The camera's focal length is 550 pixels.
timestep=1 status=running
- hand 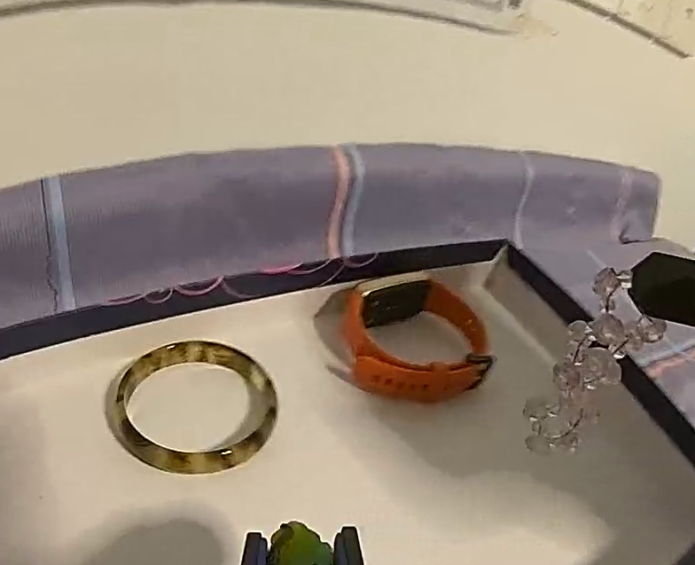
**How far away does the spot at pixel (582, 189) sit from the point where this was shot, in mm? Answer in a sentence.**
From the lens, the spot at pixel (582, 189) is about 467 millimeters away.

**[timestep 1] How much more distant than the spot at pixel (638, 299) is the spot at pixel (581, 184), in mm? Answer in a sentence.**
Relative to the spot at pixel (638, 299), the spot at pixel (581, 184) is further back by 320 millimeters.

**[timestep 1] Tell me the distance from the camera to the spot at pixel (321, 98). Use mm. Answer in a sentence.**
The distance from the camera to the spot at pixel (321, 98) is 317 millimeters.

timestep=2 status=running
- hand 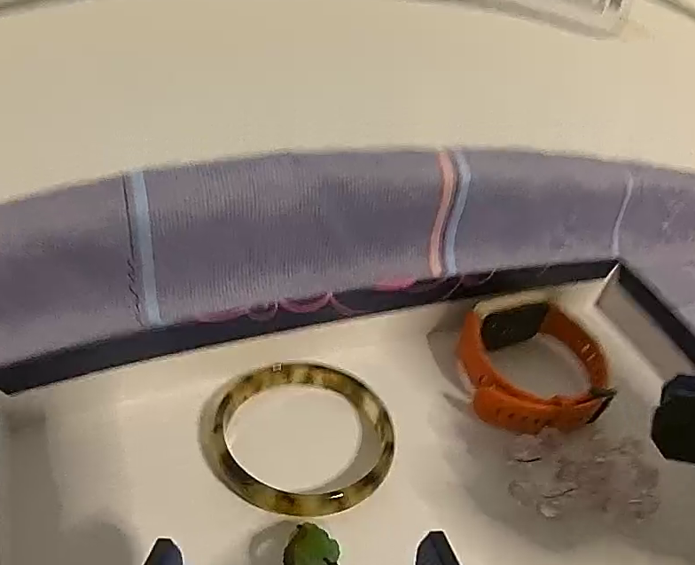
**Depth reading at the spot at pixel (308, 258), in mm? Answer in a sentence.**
The depth at the spot at pixel (308, 258) is 282 millimeters.

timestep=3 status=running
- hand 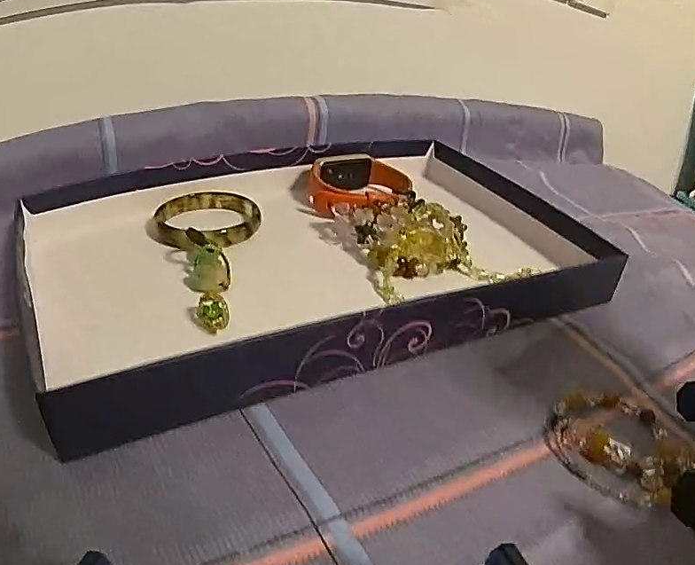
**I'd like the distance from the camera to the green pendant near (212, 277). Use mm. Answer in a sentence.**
The green pendant near (212, 277) is at a depth of 249 millimeters.

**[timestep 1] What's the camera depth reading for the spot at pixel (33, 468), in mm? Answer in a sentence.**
Seen from the camera, the spot at pixel (33, 468) lies at a depth of 161 millimeters.

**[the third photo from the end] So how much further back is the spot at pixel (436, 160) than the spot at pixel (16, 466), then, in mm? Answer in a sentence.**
The difference in camera distance, the spot at pixel (436, 160) minus the spot at pixel (16, 466), is 210 millimeters.

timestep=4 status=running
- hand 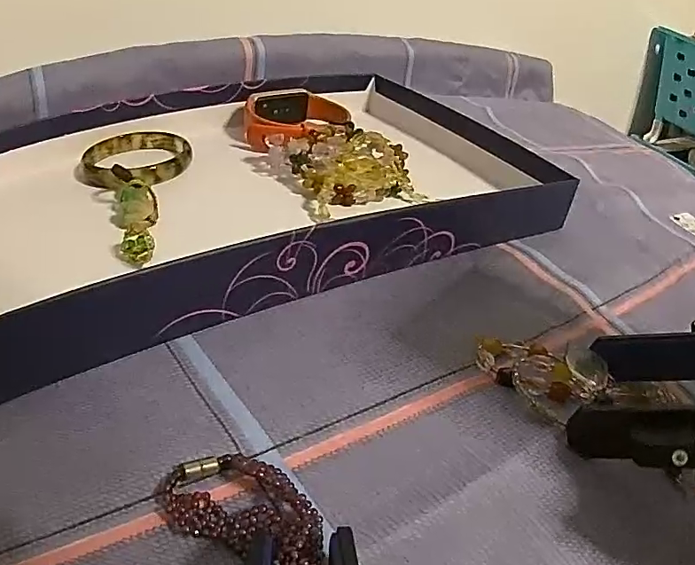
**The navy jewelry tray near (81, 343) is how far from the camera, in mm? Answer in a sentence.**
The distance between the camera and the navy jewelry tray near (81, 343) comes out to 154 millimeters.

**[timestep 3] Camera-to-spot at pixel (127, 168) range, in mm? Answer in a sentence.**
Relative to the camera, the spot at pixel (127, 168) sits at a depth of 377 millimeters.

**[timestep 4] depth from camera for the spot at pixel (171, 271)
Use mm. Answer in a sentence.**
The spot at pixel (171, 271) sits 162 millimeters from the camera.

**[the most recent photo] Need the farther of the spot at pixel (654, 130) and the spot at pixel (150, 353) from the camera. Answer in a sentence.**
Of the spot at pixel (654, 130) and the spot at pixel (150, 353), the more remote from the camera is the spot at pixel (654, 130).

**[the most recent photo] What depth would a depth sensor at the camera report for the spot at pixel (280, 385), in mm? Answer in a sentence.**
The range from the camera to the spot at pixel (280, 385) is 168 millimeters.

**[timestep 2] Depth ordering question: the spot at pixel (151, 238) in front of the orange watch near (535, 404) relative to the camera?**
no

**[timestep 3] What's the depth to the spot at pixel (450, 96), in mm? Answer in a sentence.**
Relative to the camera, the spot at pixel (450, 96) sits at a depth of 536 millimeters.

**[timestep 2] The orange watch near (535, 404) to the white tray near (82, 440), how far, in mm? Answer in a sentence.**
From the orange watch near (535, 404) to the white tray near (82, 440) it is 163 millimeters.

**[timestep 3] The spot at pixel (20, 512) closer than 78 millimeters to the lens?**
no

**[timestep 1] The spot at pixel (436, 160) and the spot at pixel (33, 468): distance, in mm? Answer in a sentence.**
The real-world distance between the spot at pixel (436, 160) and the spot at pixel (33, 468) is approximately 308 millimeters.

